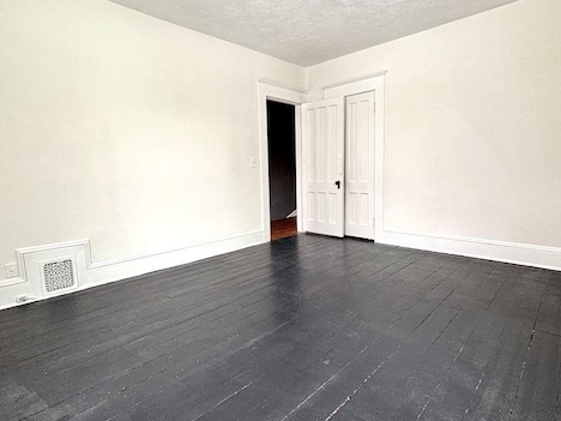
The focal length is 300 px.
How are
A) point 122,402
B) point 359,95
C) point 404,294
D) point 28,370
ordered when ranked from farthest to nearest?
1. point 359,95
2. point 404,294
3. point 28,370
4. point 122,402

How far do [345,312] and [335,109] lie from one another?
3.38 meters

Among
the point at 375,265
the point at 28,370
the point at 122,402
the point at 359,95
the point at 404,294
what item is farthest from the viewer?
the point at 359,95

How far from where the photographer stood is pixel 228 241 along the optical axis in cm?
421

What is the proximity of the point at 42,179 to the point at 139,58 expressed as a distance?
154 centimetres

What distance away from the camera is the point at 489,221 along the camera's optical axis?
333cm

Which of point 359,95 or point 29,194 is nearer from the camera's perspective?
point 29,194

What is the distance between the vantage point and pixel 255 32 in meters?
3.68

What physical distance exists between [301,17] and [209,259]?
3.04 metres

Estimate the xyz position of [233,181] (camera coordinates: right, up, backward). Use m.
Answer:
(-0.63, 0.41, -4.23)

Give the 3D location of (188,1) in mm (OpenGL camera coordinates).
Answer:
(-897, 2082, -2994)

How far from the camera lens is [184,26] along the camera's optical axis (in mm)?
3547

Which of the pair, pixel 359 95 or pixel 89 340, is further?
pixel 359 95

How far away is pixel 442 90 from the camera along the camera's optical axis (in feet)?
11.6

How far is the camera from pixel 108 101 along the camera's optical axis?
3.10 m

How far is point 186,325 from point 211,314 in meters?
0.20

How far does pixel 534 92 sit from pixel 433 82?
1073 mm

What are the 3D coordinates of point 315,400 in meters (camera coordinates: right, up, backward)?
(0.18, -0.90, -1.47)

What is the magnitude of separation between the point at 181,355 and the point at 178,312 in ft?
2.01

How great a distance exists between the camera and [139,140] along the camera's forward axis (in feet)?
10.9

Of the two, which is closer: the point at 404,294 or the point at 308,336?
the point at 308,336

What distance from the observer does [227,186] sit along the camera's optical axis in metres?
4.17

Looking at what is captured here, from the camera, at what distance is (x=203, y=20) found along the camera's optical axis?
134 inches
